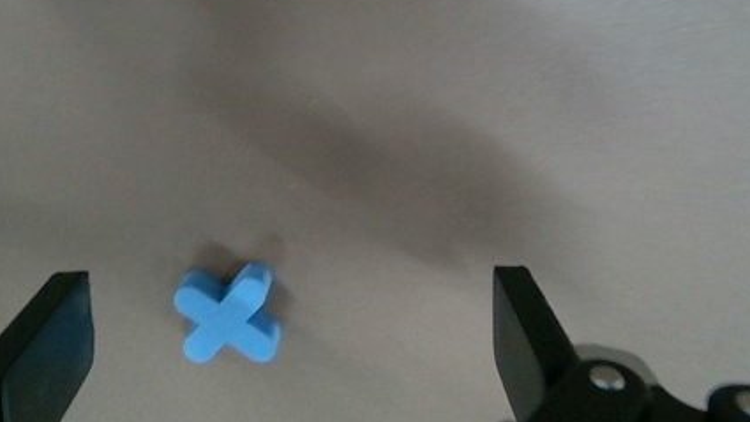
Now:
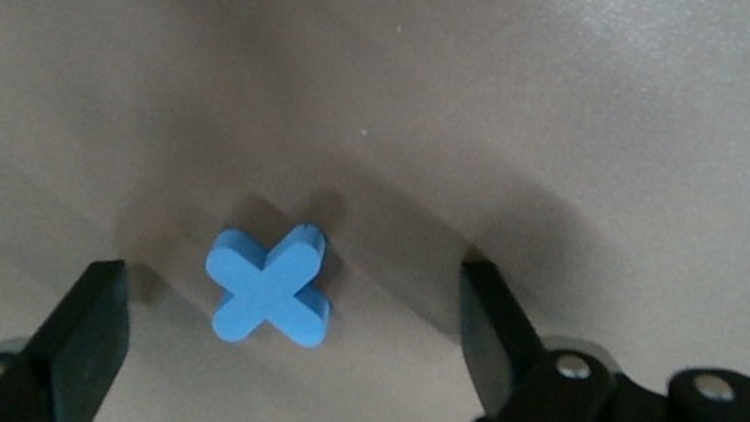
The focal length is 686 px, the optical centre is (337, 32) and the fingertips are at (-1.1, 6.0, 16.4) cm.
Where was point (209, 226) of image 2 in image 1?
[176, 269]
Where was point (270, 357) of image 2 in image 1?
[234, 373]
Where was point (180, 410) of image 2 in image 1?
[165, 421]
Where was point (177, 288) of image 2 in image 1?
[153, 321]
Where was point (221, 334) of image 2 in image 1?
[191, 357]
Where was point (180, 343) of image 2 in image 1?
[160, 365]
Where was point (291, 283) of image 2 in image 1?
[243, 312]
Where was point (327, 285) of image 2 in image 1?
[276, 309]
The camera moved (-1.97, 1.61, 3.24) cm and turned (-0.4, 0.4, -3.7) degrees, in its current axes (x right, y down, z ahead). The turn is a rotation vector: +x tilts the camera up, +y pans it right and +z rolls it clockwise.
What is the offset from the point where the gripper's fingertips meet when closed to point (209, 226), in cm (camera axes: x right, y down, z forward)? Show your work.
Same point in image 1: (176, 269)
Lens distortion: small
With the camera's turn undone = (176, 269) rotated by (0.4, -0.4, 3.7) degrees = (157, 253)
Parallax in x = 157 - 209 = -52 px
Pixels from centre = 157 - 337 = -180 px
Depth = (focal length * move right - pixels from centre * move ahead) / parallax = (686 * (-1.97) - (-180) * 3.24) / (-52) = (-1351.42 - (-583.2)) / (-52) = -768.22 / (-52) = 14.8 cm
Right of the camera = (x - centre x) * depth / focal length = (209 - 337) * 14.8 / 686 = -2.8 cm
Down from the camera = (y - centre y) * depth / focal length = (226 - 32) * 14.8 / 686 = 4.2 cm
From the fingertips = (right, down, depth) - fingertips = (-2.8, 4.2, 14.8) - (-1.1, 6.0, 16.4) = (-1.7, -1.8, -1.6) cm
Would closing now pinch that exact spot? no
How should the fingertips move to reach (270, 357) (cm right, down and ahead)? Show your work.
Same point in image 1: (234, 373)
Lens distortion: small
With the camera's turn undone = (234, 373) rotated by (0.4, -0.4, 3.7) degrees = (208, 360)
Parallax in x = 208 - 270 = -62 px
Pixels from centre = 208 - 337 = -129 px
Depth = (focal length * move right - pixels from centre * move ahead) / parallax = (686 * (-1.97) - (-129) * 3.24) / (-62) = (-1351.42 - (-417.96)) / (-62) = -933.46 / (-62) = 15.1 cm
Right of the camera = (x - centre x) * depth / focal length = (270 - 337) * 15.1 / 686 = -1.5 cm
Down from the camera = (y - centre y) * depth / focal length = (357 - 32) * 15.1 / 686 = 7.2 cm
From the fingertips = (right, down, depth) - fingertips = (-1.5, 7.2, 15.1) - (-1.1, 6.0, 16.4) = (-0.4, 1.2, -1.3) cm
Would closing now pinch that exact spot? maybe
